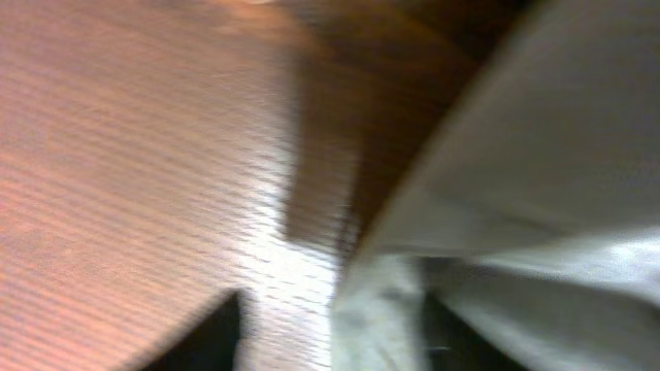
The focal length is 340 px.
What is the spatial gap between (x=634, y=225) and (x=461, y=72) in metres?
0.067

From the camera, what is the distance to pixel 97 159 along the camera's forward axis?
11.8cm

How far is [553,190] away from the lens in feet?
0.321

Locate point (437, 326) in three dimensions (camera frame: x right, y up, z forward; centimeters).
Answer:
(2.3, -3.1, 7.3)

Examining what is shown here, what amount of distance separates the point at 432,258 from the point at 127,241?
0.113m

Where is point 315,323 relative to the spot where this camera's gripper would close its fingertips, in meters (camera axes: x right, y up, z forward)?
(-0.006, -0.019, 0.034)

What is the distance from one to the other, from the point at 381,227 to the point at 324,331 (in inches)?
1.99

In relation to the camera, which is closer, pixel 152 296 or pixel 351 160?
pixel 351 160

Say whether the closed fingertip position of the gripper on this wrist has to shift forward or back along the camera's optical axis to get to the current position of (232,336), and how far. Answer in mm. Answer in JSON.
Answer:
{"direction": "back", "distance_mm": 23}

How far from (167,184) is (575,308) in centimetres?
14.4

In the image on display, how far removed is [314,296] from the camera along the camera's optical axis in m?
0.125

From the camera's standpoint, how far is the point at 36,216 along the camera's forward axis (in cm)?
13.0

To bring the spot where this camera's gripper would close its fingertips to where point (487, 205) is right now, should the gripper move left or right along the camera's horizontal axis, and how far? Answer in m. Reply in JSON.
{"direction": "right", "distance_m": 0.048}

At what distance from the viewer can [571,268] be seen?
0.342 ft

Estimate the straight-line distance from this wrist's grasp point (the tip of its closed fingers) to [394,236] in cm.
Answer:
3.1

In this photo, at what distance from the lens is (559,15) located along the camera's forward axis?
8.6 cm

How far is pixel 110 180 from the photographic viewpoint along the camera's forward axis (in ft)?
0.395

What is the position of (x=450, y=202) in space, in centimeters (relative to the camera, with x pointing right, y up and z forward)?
(3.6, -0.5, 10.3)

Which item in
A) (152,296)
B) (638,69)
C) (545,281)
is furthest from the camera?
(152,296)

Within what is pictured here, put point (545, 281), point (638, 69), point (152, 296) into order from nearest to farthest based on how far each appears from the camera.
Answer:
1. point (638, 69)
2. point (545, 281)
3. point (152, 296)

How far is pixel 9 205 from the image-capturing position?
13.0 cm

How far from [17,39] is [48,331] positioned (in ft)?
0.402

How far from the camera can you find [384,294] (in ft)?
0.386

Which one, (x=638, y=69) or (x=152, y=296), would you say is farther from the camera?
(x=152, y=296)

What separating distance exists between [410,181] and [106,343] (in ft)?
0.491

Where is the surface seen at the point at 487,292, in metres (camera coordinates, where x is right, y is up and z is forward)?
(0.051, -0.035, 0.111)

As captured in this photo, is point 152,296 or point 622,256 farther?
point 152,296
